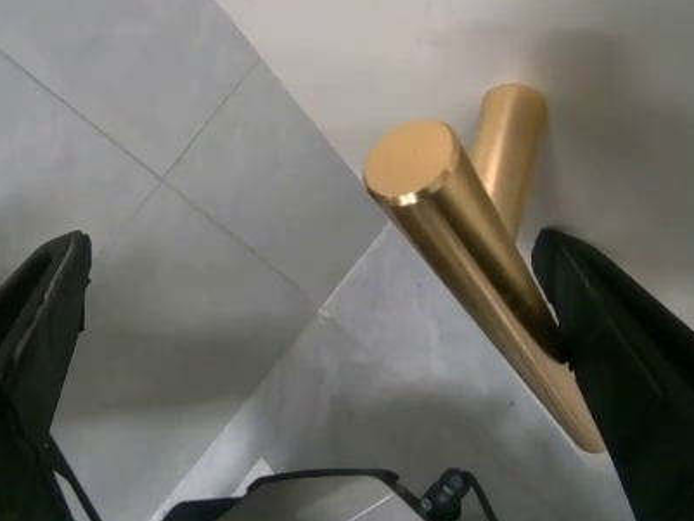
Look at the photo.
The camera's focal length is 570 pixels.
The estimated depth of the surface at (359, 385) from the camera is 35.1 in.
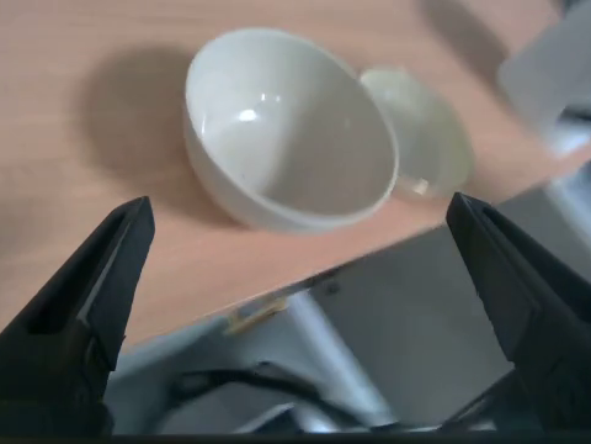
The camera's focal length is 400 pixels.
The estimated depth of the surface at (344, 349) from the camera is 46.4 in.
